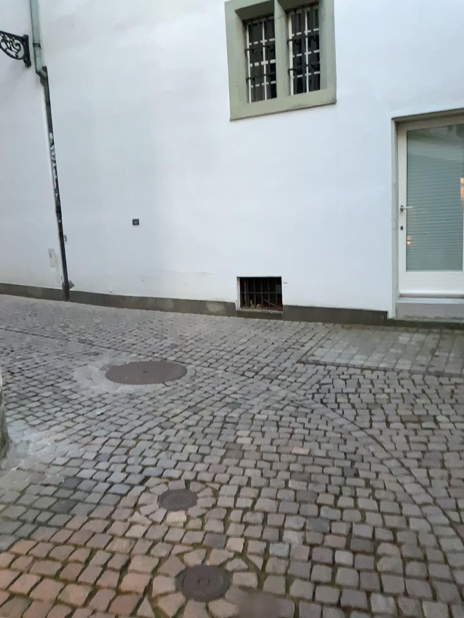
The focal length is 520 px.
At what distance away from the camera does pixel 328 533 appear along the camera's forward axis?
2252 millimetres

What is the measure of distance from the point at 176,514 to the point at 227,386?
190cm

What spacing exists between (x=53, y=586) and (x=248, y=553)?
0.77 metres

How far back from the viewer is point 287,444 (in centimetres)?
315

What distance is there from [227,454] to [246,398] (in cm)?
96

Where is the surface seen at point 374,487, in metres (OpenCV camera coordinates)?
(0.73, 0.95, 2.63)

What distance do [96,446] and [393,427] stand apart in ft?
6.17

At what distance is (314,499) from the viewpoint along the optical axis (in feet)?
8.27

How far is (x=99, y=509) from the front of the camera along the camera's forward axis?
96.6 inches

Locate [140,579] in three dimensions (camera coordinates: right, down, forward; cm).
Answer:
(-35, 106, 197)

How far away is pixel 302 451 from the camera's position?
3.05 m

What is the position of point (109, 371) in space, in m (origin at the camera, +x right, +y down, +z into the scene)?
(-1.10, 0.63, 4.63)

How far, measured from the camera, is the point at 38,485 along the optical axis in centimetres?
267

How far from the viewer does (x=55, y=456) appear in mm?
2980

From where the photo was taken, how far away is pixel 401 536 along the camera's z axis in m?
2.24

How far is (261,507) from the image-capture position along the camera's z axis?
2.46 metres
